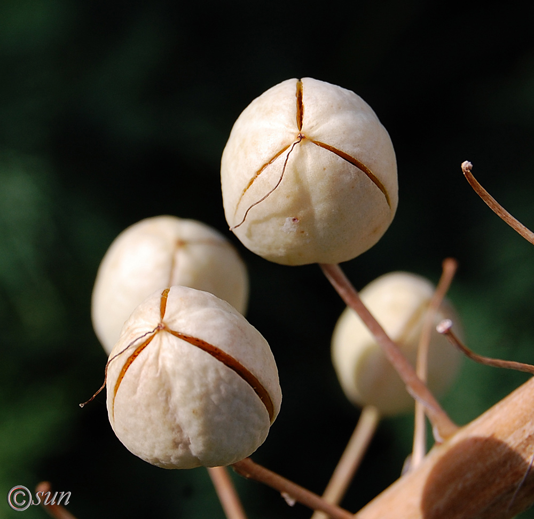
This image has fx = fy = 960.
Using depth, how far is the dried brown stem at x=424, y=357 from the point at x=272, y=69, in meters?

My estimate is 0.04 m.

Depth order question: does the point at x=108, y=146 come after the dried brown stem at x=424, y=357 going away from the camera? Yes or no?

Yes

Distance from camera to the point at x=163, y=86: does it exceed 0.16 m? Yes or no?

No

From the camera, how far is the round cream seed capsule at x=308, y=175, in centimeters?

The round cream seed capsule at x=308, y=175 sits about 6 cm away.

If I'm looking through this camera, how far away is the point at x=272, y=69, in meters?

0.10 m from the camera.

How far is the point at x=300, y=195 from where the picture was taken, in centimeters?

6 cm, roughly.

